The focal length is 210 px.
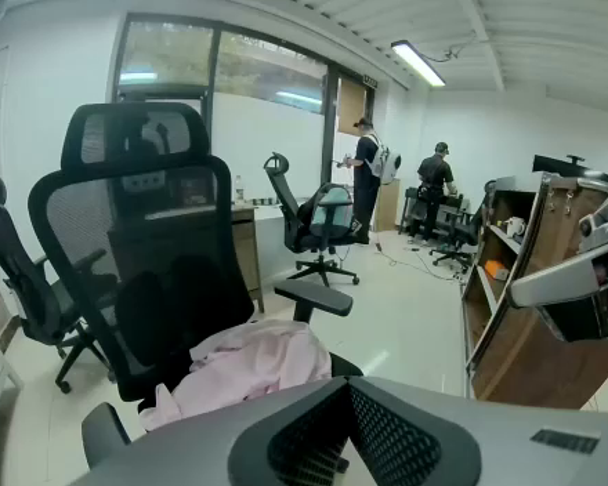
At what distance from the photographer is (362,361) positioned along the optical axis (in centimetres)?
103.8

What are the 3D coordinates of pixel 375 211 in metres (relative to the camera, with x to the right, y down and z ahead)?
(1.191, -0.553, 3.421)

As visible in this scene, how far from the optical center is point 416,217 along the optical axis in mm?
2868

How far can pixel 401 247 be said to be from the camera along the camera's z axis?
9.281 ft

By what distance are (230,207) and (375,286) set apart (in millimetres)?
1554

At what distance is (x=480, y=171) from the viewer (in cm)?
250.3

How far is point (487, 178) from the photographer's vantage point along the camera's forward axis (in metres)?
2.433

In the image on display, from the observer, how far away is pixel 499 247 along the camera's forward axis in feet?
3.365

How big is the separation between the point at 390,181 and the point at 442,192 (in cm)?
89.2

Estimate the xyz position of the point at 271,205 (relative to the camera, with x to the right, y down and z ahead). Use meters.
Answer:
(-0.389, -0.453, 2.537)

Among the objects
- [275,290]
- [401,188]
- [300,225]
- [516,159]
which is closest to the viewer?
[275,290]

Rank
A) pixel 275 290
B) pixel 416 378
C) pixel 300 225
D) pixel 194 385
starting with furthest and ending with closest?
pixel 300 225 → pixel 416 378 → pixel 275 290 → pixel 194 385

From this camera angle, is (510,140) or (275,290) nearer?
(275,290)

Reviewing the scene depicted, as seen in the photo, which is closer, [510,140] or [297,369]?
[297,369]

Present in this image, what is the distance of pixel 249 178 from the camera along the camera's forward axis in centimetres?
245.1

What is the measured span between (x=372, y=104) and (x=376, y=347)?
3630mm

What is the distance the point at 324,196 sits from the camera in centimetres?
154.3

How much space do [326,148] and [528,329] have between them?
9.971 feet

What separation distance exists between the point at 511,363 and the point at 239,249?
1.385 m

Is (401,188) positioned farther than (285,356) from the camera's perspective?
Yes

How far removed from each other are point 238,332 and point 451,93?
4.300 meters

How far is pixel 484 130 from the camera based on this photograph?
2328 millimetres

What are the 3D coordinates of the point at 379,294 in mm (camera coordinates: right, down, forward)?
(644, 446, 1684)
